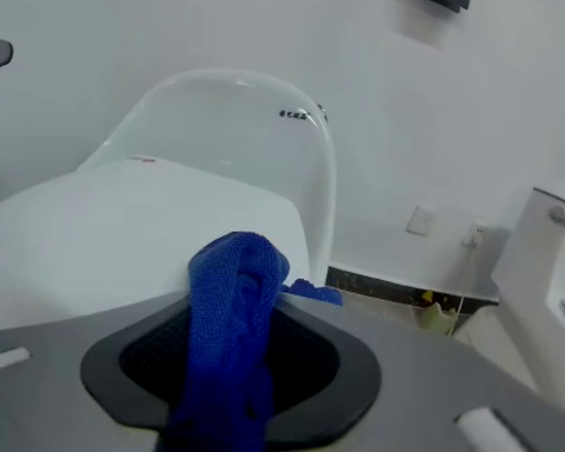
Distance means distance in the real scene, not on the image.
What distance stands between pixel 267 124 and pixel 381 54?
1.428 feet

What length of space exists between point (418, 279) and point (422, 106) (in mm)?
619

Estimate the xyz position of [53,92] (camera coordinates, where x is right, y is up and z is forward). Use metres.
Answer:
(-0.743, 0.415, 0.337)

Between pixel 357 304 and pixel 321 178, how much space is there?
688 mm

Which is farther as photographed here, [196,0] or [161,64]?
[161,64]

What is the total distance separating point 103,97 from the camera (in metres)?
0.538

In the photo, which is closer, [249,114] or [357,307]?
[249,114]

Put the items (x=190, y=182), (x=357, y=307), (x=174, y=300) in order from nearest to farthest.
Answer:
1. (x=174, y=300)
2. (x=190, y=182)
3. (x=357, y=307)

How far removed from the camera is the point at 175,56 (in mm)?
469

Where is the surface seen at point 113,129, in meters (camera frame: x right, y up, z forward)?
(-0.674, 0.371, 0.606)

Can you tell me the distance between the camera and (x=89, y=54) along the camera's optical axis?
1.268ft

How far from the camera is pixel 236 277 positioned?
0.310ft

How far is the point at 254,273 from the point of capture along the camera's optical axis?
0.321 ft

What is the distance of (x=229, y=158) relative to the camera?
0.329 metres

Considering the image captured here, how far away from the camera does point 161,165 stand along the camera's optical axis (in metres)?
0.272

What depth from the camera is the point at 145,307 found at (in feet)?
0.249

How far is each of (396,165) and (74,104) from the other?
1120 mm

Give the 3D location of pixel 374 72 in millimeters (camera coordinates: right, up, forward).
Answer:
(269, 394, 470)

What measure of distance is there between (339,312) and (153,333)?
0.238 ft

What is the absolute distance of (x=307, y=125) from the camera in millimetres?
301

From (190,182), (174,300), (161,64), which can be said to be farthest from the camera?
(161,64)

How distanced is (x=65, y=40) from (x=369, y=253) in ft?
4.288
